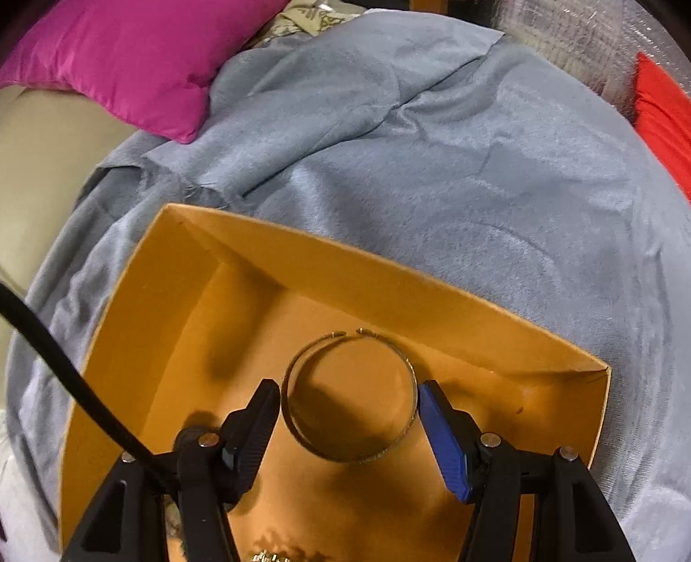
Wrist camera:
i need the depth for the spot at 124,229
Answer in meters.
0.165 m
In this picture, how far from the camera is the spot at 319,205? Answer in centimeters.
18.4 cm
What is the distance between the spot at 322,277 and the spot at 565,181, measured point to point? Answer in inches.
10.6 in
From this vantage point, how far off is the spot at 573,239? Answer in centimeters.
16.5 cm
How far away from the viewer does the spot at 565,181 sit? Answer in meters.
0.207 m
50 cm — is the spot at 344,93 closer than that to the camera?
yep
